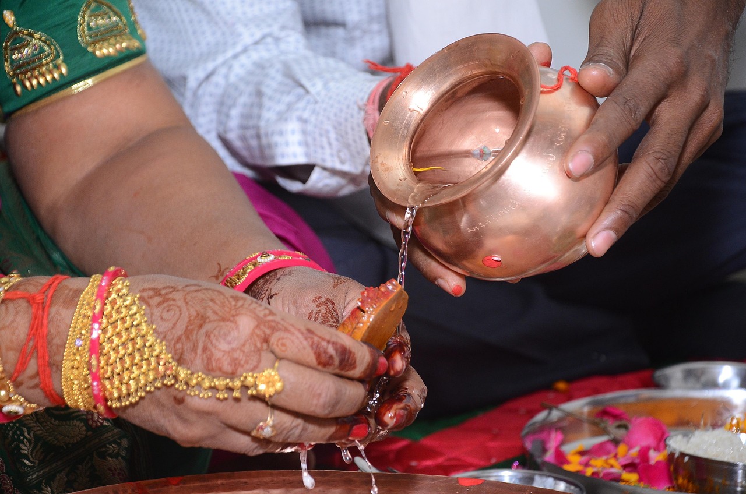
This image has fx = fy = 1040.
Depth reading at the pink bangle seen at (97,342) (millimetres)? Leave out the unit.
516
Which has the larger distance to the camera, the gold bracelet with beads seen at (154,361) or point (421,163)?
point (421,163)
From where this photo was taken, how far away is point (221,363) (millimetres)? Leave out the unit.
492
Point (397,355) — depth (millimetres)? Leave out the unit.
540
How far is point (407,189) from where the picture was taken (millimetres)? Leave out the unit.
560
